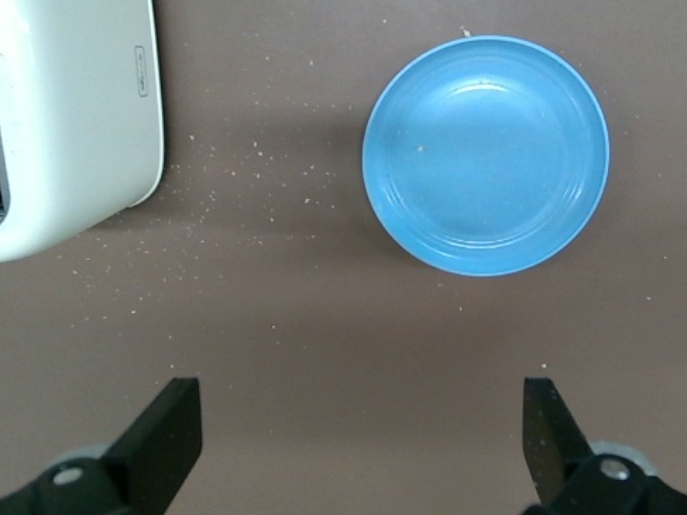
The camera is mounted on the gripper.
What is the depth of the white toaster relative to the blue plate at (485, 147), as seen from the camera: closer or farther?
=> closer
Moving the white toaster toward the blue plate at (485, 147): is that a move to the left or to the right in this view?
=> right
